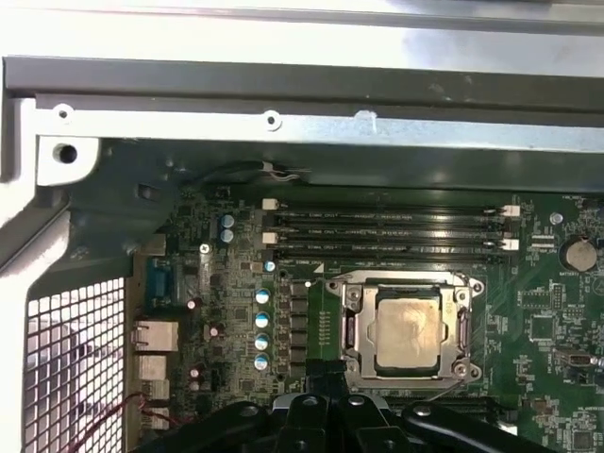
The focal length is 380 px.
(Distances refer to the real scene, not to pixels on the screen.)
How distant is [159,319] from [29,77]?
151 millimetres

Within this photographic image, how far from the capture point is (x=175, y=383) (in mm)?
234

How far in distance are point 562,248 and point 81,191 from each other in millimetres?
272

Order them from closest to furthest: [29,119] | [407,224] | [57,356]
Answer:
[29,119] → [57,356] → [407,224]

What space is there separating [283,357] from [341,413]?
0.134m

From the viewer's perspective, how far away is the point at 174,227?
23.7 cm

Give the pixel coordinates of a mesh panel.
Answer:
(76,369)

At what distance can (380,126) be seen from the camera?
9.1 centimetres

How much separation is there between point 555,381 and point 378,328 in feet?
0.413

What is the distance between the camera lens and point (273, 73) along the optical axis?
8.9 centimetres

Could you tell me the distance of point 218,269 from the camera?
23.8 centimetres

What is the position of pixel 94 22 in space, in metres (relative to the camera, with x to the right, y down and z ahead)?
(-0.144, -0.147, 0.260)

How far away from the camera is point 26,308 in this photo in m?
0.105

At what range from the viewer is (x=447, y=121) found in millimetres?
91

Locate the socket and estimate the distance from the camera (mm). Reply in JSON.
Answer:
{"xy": [408, 373], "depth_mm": 237}

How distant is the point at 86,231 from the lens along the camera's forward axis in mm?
120

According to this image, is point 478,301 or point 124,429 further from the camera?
point 478,301

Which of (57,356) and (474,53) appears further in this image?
(474,53)

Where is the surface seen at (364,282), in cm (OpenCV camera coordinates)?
(4.1, 3.3, 23.7)
